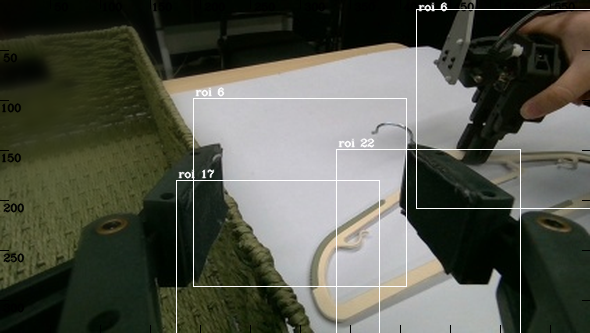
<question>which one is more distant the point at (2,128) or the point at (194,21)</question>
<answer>point at (194,21)</answer>
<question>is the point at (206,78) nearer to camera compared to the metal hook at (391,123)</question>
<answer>no</answer>
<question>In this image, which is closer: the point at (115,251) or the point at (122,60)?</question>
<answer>point at (115,251)</answer>
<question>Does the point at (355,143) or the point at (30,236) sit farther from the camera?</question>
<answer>point at (355,143)</answer>
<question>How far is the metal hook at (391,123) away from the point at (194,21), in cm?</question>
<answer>148.6</answer>
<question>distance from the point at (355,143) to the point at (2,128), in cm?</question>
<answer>40.0</answer>
